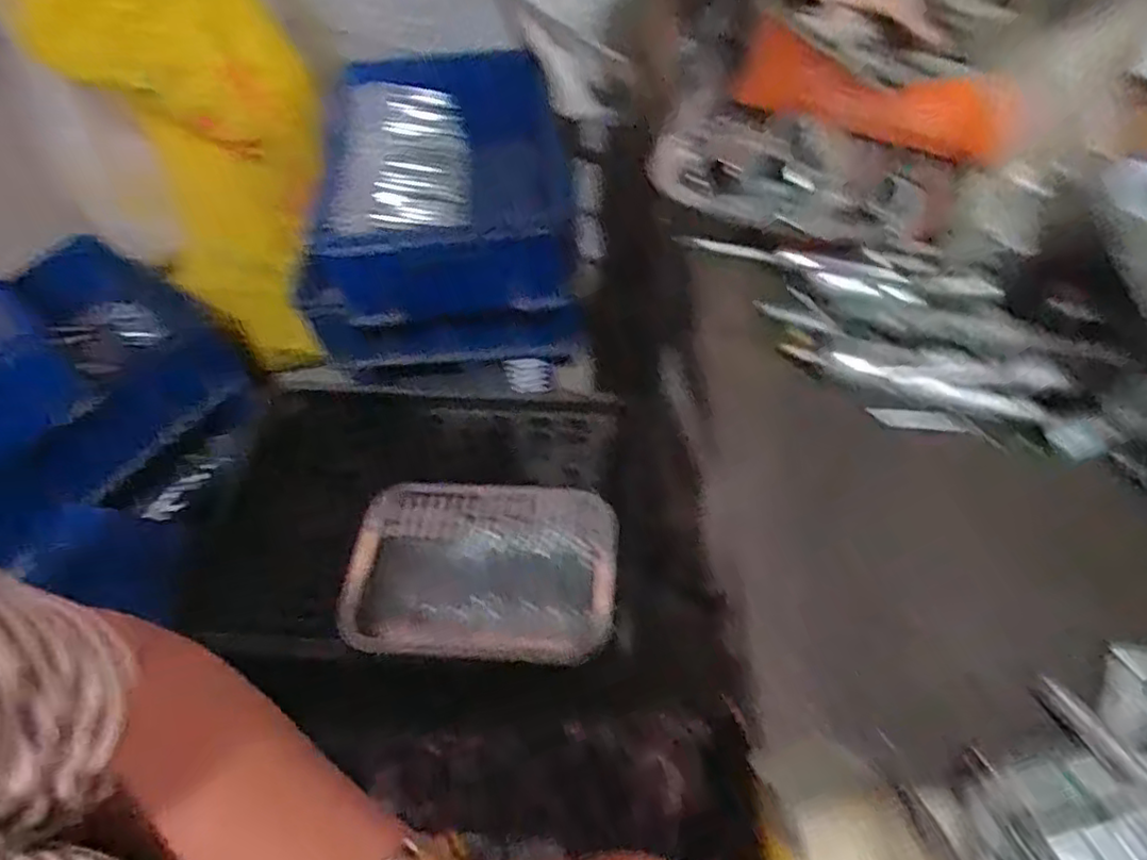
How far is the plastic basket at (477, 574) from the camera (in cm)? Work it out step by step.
Endpoints: (347, 565), (615, 582)
Real size ≈ 27.5 cm
Size in the image = √((615 − 347)² + (582 − 565)²) = 269 px
Focal length ≈ 680 px
Distance = focal length × real size / size in the image = 680 × 27.5 / 269 = 69.5 cm
